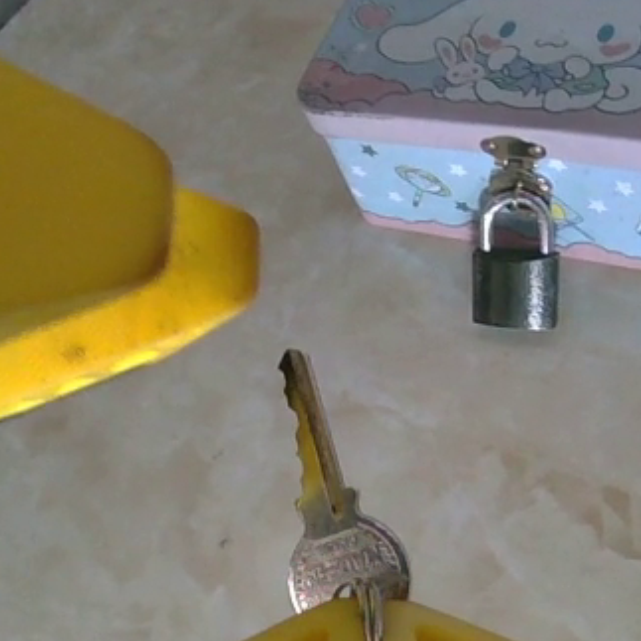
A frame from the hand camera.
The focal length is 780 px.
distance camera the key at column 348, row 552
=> About 9.8 centimeters.
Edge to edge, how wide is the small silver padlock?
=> About 2.8 centimeters.
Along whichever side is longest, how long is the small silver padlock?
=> About 6.9 centimeters.
